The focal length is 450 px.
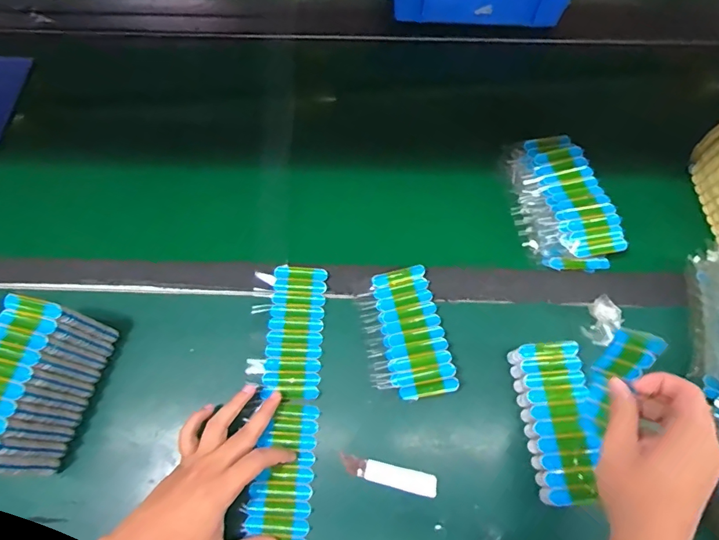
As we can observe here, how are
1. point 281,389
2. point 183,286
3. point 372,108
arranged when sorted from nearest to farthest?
point 281,389 < point 183,286 < point 372,108

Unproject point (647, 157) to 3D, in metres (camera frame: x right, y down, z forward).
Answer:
(0.655, -0.254, 1.015)

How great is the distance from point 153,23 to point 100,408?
65.0 centimetres

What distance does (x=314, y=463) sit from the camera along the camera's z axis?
46.5 cm

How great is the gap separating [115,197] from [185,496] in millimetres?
529

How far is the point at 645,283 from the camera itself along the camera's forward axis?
53.8cm

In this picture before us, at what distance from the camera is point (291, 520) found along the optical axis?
44.2 cm

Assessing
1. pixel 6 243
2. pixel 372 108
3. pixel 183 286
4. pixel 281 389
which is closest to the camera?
pixel 281 389

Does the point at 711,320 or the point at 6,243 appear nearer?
the point at 711,320

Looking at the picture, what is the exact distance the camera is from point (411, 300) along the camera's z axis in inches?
20.69

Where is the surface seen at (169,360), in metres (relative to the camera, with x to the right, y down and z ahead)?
(-0.215, 0.103, 0.505)

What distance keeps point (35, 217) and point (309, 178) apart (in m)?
0.442

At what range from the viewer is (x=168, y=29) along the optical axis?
31.36 inches

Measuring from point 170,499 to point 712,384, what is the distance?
56.3cm

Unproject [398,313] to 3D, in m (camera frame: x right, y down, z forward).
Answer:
(0.046, 0.051, 0.524)

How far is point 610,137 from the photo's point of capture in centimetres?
101.9

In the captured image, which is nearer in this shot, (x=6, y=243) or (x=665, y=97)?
(x=6, y=243)

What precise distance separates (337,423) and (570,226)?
35.5cm

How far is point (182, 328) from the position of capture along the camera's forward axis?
1.685 feet

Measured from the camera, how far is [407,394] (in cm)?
47.9

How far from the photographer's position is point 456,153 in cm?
101.1

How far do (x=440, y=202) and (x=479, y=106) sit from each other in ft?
1.627

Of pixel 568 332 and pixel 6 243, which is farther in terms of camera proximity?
pixel 6 243
